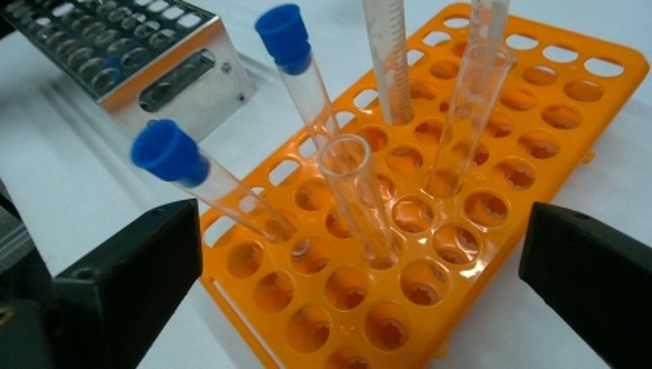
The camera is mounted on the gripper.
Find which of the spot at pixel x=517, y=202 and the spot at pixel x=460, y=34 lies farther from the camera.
The spot at pixel x=460, y=34.
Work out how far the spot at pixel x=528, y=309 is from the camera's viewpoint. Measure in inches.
About 6.5 inches.
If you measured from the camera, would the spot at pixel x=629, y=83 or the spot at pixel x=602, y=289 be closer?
The spot at pixel x=602, y=289.
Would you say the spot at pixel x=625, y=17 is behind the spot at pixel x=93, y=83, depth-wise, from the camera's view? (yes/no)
Yes.
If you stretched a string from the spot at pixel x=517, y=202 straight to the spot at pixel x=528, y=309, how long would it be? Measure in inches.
About 2.4 inches.
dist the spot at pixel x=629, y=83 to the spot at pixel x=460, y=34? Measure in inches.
About 3.7 inches.
